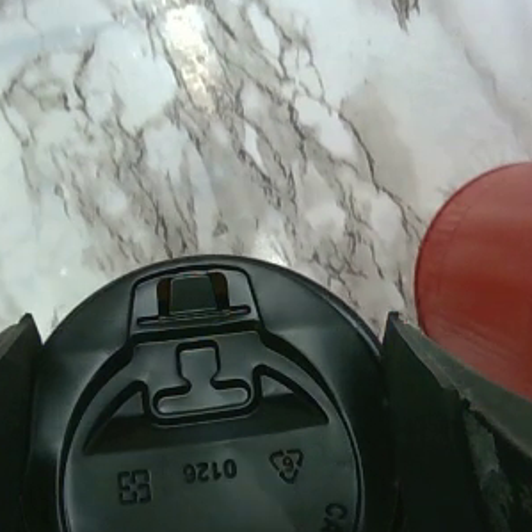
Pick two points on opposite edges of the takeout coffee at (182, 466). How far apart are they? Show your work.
Physical span ≈ 6.9 cm
Opposite edges: (27, 466), (395, 466)
Apparent span = 395 - 27 = 368 px
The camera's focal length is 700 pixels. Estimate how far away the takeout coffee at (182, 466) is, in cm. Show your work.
Distance = focal length × physical span / apparent span = 700 × 6.9 / 368 = 13.1 cm
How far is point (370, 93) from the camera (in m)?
0.30
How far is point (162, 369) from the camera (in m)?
0.14
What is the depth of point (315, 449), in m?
0.13
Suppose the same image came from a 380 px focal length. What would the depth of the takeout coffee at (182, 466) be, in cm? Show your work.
Distance = focal length × physical span / apparent span = 380 × 6.9 / 368 = 7.1 cm
